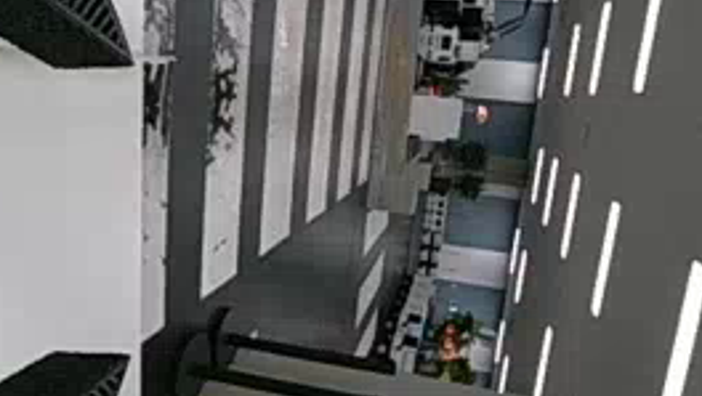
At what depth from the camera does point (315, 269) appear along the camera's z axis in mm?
4697

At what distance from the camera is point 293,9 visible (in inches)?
130.14

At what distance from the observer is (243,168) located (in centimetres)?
287.8

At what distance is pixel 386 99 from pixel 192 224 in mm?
4803

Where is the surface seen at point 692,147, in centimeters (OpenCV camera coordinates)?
(250.7, -37.1, 429.8)

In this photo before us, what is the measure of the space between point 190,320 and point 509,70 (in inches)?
497.93

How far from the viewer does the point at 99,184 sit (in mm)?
550

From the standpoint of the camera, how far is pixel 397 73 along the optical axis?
7.097 meters

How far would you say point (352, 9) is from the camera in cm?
470.9

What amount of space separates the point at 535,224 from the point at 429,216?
331.6cm

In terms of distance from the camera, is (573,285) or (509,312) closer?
(573,285)

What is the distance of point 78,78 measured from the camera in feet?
1.645

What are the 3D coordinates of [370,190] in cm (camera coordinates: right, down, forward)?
(22.9, -9.1, 678.7)

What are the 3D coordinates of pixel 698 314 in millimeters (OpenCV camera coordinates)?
(2244, 760, 3763)

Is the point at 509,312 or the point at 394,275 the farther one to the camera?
the point at 509,312

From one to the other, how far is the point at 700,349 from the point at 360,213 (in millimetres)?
3562

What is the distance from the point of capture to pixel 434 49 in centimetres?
885.4

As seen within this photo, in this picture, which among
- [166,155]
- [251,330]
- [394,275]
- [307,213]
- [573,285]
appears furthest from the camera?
[394,275]

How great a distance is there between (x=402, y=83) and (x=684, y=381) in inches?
187.28

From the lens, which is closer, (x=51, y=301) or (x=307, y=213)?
(x=51, y=301)

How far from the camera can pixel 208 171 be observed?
2.496m

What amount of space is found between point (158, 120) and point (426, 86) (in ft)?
25.353

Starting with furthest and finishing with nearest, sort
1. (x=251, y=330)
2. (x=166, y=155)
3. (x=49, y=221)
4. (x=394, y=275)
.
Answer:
(x=394, y=275) > (x=251, y=330) > (x=166, y=155) > (x=49, y=221)
